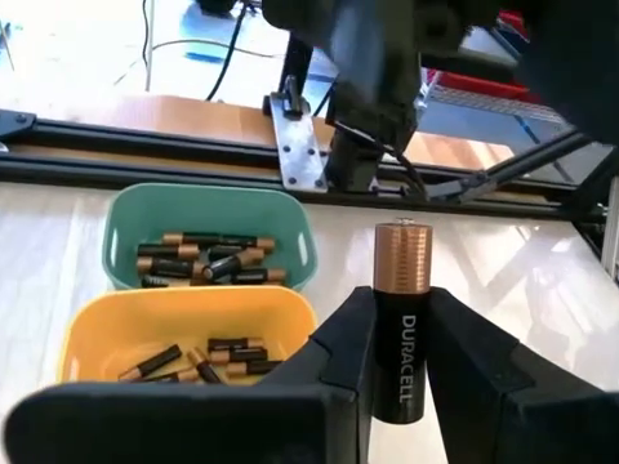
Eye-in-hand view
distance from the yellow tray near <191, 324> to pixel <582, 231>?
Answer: approx. 22 inches
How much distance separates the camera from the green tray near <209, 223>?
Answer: approx. 15 inches
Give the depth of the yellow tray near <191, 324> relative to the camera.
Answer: approx. 13 inches
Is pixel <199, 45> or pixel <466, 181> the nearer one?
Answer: pixel <466, 181>
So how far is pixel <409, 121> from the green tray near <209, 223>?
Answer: approx. 8 inches
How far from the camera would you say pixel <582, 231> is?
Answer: approx. 23 inches
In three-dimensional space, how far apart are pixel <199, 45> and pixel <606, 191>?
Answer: approx. 82 inches
